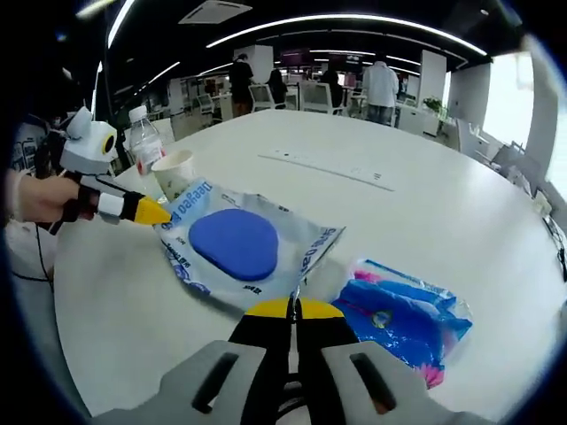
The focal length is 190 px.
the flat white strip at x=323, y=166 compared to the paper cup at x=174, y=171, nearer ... The paper cup
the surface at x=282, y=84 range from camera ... 235 centimeters
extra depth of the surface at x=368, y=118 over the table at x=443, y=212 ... 194 centimeters
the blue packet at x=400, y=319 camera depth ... 12 centimeters
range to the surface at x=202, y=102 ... 381 centimeters
